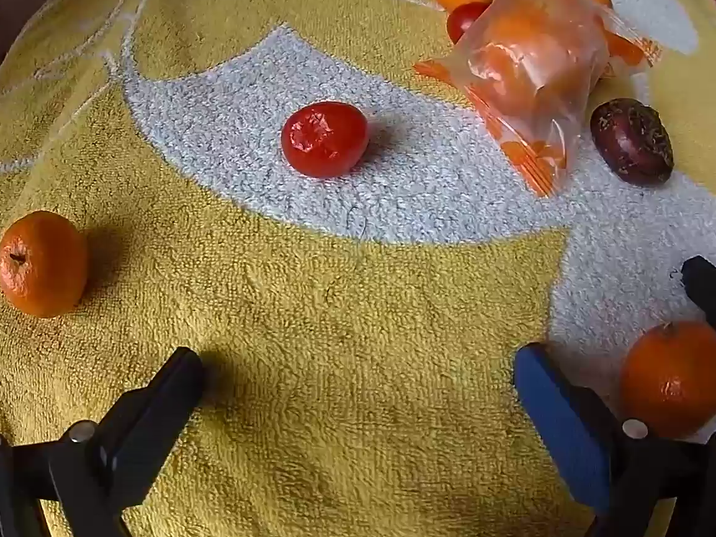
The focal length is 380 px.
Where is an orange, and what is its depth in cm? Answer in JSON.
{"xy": [42, 255], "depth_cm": 9.7}
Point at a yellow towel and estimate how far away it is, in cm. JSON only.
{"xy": [362, 477], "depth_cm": 9.1}
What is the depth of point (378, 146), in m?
0.14
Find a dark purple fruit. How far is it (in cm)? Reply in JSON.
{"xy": [631, 140], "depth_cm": 12.0}
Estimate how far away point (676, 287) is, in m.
0.11
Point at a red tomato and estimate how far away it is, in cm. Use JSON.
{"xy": [324, 138], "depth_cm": 11.9}
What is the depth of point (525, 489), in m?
0.09
